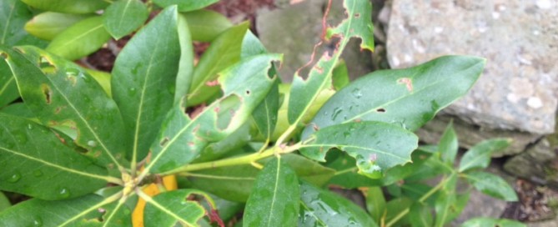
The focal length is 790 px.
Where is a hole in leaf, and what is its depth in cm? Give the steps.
Pixel: (227, 111)
Edge pixels: (218, 128), (235, 95)
Size in pixels = sqrt((235 - 218)**2 + (128 - 95)**2) = 37 px
Actual size ~ 2.2 cm
Distance = focal length * actual size / size in pixels = 790 * 2.2 / 37 = 47.0 cm
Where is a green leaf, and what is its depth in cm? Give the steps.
Pixel: (401, 94)
Edge pixels: (304, 129), (481, 71)
Size in pixels = sqrt((481 - 304)**2 + (129 - 71)**2) = 186 px
Actual size ~ 11.7 cm
Distance = focal length * actual size / size in pixels = 790 * 11.7 / 186 = 49.7 cm
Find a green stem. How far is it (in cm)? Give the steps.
Pixel: (234, 159)
Edge pixels: (161, 174), (299, 146)
Size in pixels = sqrt((299 - 161)**2 + (174 - 146)**2) = 141 px
Actual size ~ 8.7 cm
Distance = focal length * actual size / size in pixels = 790 * 8.7 / 141 = 48.7 cm
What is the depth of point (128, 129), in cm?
50.0
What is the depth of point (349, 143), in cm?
46.2
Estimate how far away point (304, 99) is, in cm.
49.8
